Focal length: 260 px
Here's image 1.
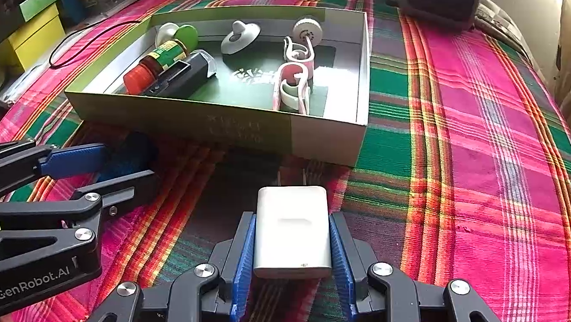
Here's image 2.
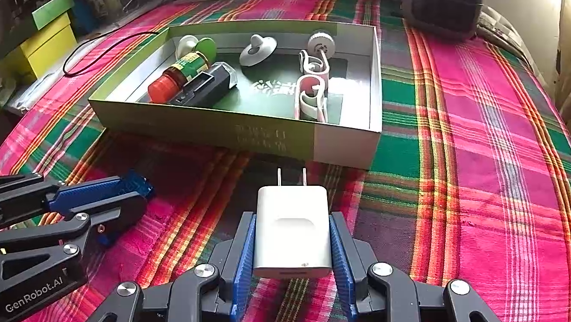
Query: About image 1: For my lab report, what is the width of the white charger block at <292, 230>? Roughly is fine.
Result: 31 millimetres or so.
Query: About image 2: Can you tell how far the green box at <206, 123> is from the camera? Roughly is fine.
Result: Maybe 166 millimetres.
